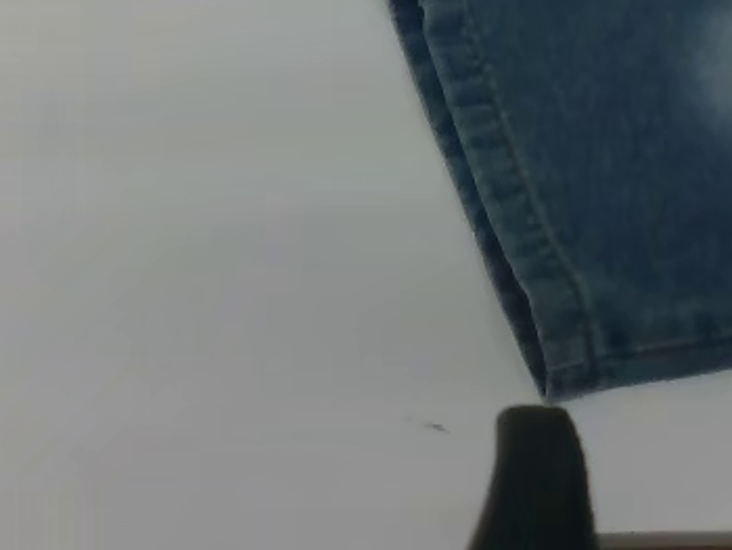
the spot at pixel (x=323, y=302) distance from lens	42.4 cm
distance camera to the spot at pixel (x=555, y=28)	44.1 cm
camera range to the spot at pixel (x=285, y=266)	42.6 cm
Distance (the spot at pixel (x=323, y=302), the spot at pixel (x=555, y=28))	12.6 cm
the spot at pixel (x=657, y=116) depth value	43.3 cm
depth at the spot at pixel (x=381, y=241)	42.9 cm
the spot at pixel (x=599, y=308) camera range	41.1 cm
